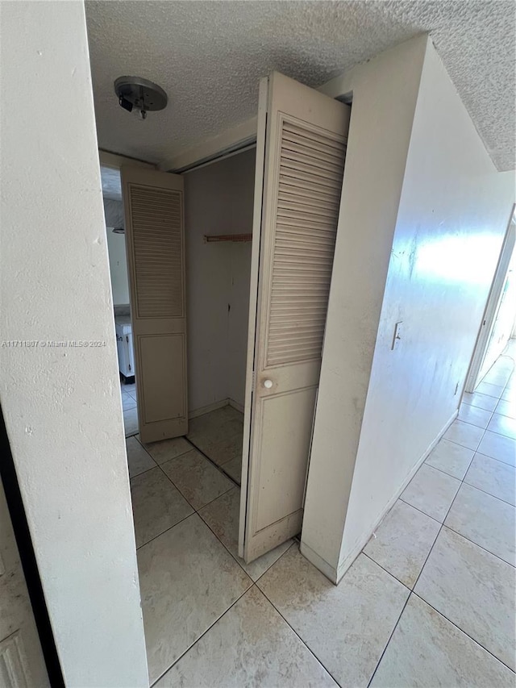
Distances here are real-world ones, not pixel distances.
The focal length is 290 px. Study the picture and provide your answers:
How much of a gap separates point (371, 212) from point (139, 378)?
1.96 m

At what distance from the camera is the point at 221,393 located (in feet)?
10.2

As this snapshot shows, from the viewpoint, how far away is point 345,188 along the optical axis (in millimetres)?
1125

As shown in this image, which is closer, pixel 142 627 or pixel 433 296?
pixel 142 627

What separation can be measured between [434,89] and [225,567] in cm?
222

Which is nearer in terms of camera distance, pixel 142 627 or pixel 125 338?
pixel 142 627

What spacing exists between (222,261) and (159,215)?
775 millimetres

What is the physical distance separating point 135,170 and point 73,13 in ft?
5.55

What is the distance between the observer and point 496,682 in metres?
1.11

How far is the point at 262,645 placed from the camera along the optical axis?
118 cm

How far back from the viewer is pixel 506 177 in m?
2.21

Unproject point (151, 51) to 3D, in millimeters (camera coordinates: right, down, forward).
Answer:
(-352, -964, 951)

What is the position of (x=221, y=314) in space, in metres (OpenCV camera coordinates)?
(-0.36, -0.30, 2.87)

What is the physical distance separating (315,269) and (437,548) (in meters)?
1.73

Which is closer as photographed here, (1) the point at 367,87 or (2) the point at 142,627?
(2) the point at 142,627

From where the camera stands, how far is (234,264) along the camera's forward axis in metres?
2.79

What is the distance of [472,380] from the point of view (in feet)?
12.2

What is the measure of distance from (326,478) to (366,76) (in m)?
1.62

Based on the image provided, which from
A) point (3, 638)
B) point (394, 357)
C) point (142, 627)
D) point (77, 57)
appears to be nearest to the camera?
point (77, 57)

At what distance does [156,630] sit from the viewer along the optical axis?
122cm

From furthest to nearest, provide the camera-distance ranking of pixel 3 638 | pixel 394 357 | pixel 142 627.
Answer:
pixel 394 357, pixel 142 627, pixel 3 638

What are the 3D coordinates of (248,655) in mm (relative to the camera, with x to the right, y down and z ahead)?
(-37, 1235, 1146)

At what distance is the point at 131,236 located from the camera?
6.60ft
